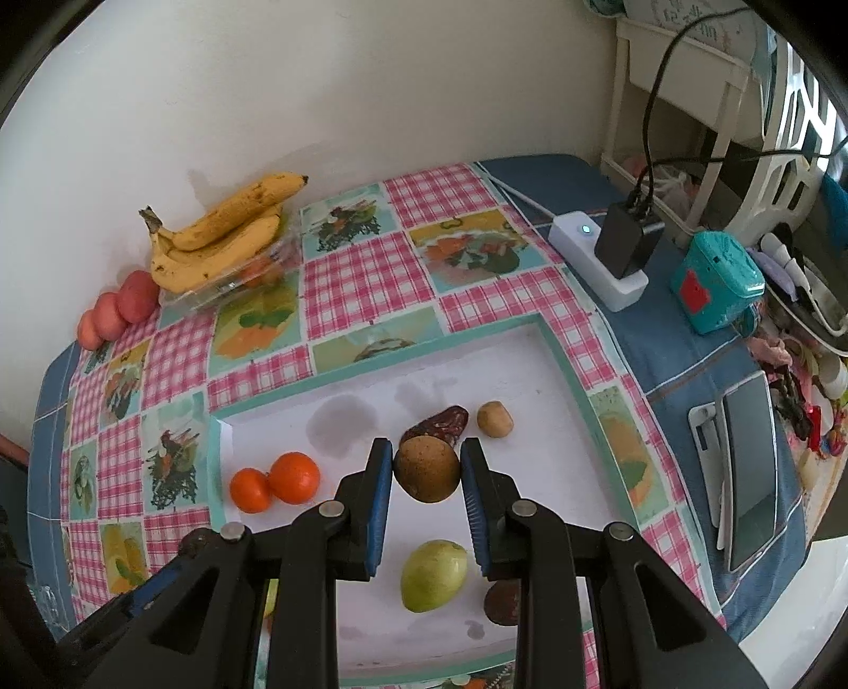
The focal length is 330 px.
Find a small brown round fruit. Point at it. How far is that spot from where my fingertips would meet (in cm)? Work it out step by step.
Where the fingertips would meet: at (425, 454), depth ≈ 12.9 cm
Small brown round fruit: at (425, 462), depth ≈ 11.2 cm
Forward = object depth - fingertip depth = 11.2 - 12.9 = -1.7 cm
Right of the fingertips ≈ 0.0 cm
Down from the fingertips ≈ -0.1 cm
Straight-line distance = √(forward² + right² + down²) = √((-1.7)² + 0.0² + (-0.1)²) = 1.7 cm
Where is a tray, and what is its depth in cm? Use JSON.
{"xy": [557, 458], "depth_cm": 21.4}
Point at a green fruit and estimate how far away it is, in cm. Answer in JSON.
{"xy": [437, 565], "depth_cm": 16.1}
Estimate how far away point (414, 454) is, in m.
0.12
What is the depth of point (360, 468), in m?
0.23
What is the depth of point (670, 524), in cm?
17.5
